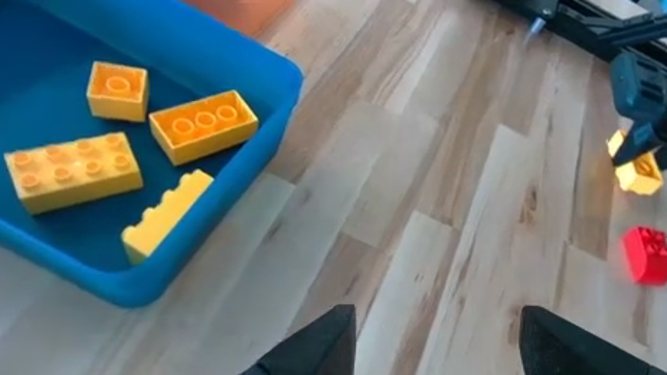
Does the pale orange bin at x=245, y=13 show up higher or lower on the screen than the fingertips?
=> higher
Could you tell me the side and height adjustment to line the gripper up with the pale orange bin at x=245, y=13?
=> left 14 cm and up 11 cm
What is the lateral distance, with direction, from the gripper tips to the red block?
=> right 20 cm
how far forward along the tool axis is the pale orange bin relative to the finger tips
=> approximately 32 cm
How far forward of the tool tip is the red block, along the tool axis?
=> approximately 28 cm
